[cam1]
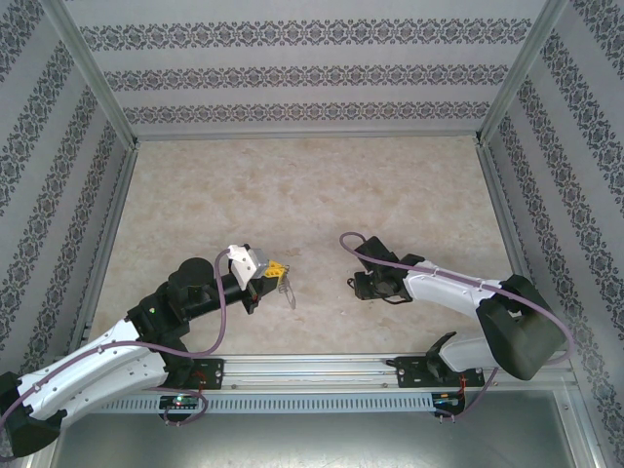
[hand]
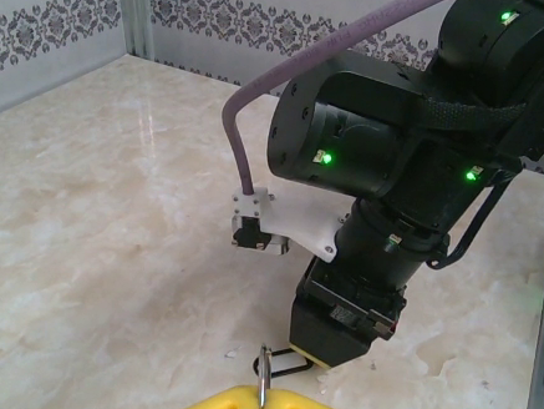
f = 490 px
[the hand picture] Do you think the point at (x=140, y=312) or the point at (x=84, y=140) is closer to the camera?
point at (x=140, y=312)
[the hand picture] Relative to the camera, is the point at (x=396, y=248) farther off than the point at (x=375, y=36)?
Nope.
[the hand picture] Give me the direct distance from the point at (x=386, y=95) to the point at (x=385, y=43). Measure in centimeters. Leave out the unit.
52.6
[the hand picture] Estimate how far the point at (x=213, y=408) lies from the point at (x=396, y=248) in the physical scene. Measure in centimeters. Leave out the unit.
21.6
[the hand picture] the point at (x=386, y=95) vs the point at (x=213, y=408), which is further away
point at (x=386, y=95)
